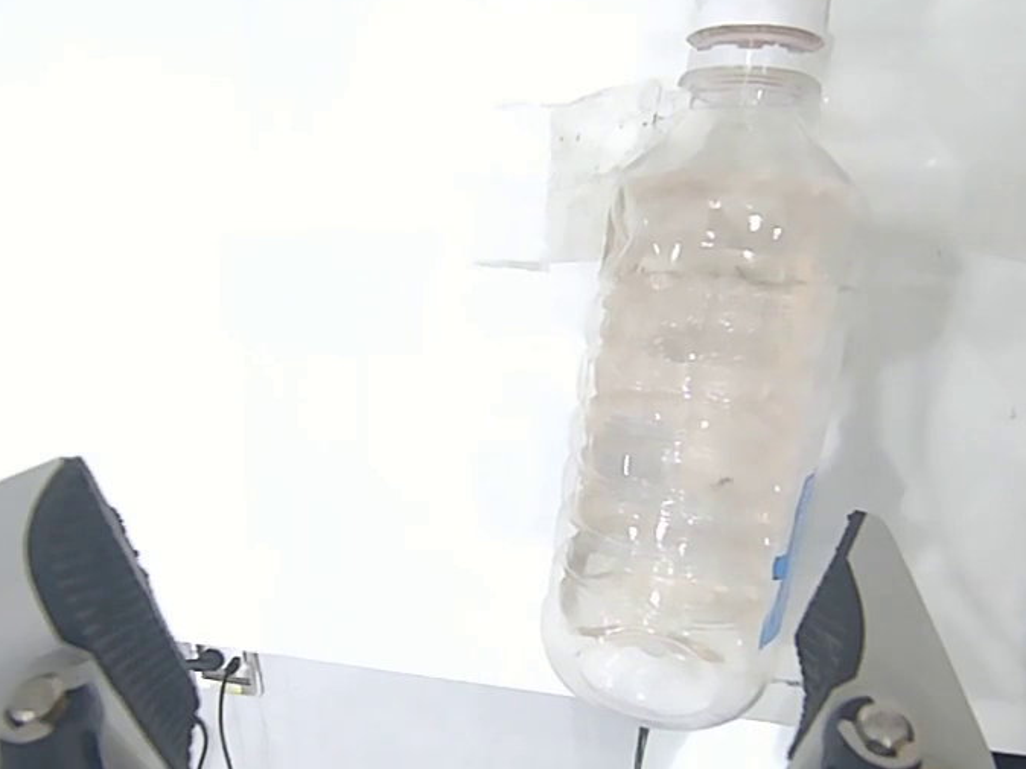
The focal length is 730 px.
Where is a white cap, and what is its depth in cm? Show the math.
Location: (763, 2)
Edges: (694, 15), (829, 21)
Size in the image = √((829 − 694)² + (21 − 15)²) = 135 px
True size ≈ 2.8 cm
Depth = focal length × true size / size in the image = 730 × 2.8 / 135 = 15.1 cm
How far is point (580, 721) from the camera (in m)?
1.001
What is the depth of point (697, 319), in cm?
16.1
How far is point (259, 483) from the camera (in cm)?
27.2
